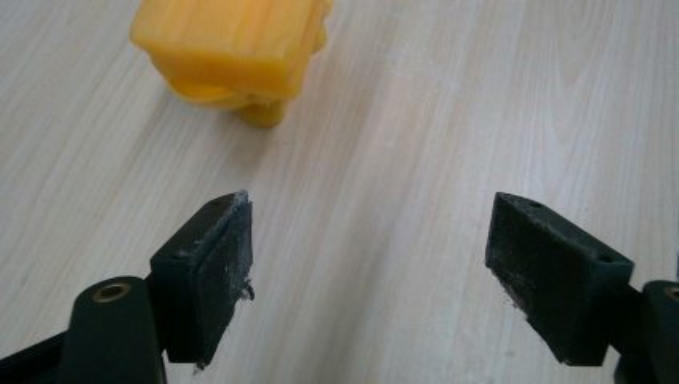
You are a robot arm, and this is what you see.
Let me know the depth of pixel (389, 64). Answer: 233 millimeters
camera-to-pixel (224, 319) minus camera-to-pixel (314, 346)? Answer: -102 millimeters
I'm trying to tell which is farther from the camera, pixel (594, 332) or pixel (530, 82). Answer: pixel (530, 82)
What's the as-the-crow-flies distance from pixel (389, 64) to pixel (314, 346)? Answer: 181 millimeters
